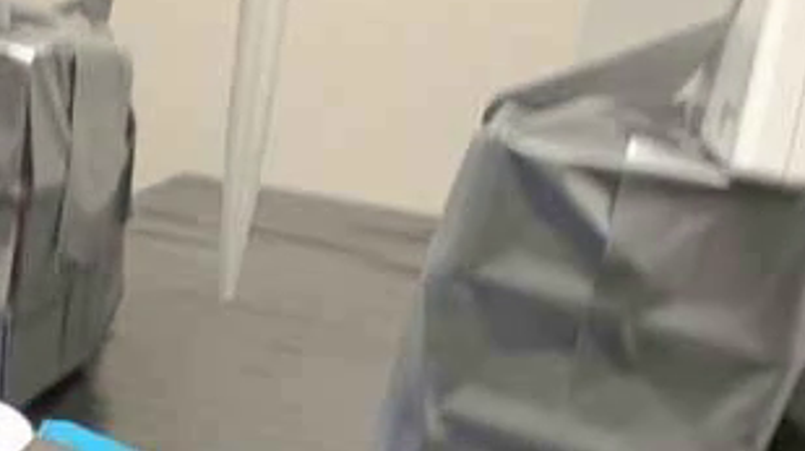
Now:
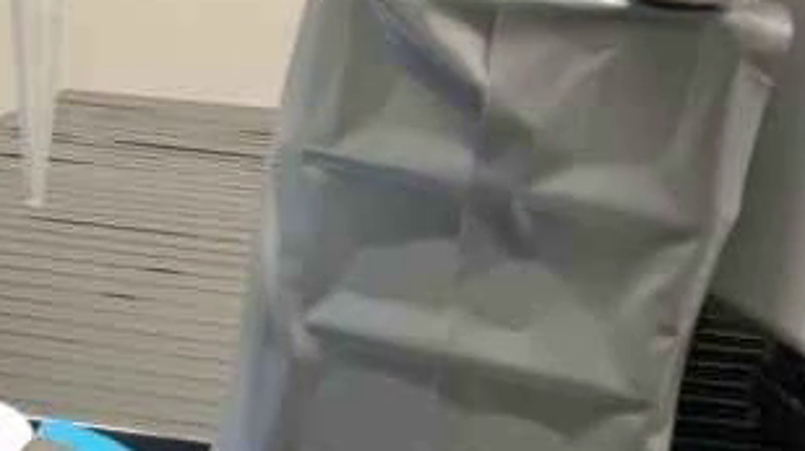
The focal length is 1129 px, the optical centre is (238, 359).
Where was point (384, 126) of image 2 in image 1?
[521, 259]
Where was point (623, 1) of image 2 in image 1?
[726, 182]
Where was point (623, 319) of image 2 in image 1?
[709, 432]
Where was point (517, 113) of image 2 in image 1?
[632, 259]
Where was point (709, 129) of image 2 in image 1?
[791, 284]
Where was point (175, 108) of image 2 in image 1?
[284, 194]
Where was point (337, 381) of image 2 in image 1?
out of view
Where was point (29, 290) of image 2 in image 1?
[172, 357]
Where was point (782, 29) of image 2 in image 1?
out of view
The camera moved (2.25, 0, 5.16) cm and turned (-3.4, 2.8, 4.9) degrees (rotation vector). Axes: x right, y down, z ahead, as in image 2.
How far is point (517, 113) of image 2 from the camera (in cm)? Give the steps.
In image 1: (632, 259)
Lens distortion: small
With the camera's turn undone = (632, 259) rotated by (3.4, -2.8, -4.9) degrees = (561, 162)
Shift in y = 162 - 113 = 49 px
Pixels from centre = 162 - 359 = -197 px
Depth = (focal length * move down - pixels from centre * move ahead) / shift = (1129 * 0 - (-197) * 5.16) / 49 = (0 - (-1016.52)) / 49 = 1016.52 / 49 = 20.7 cm
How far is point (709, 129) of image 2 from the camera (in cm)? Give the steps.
In image 1: (791, 284)
Lens distortion: too large to triangulate
Estimated depth ≈ 20.7 cm
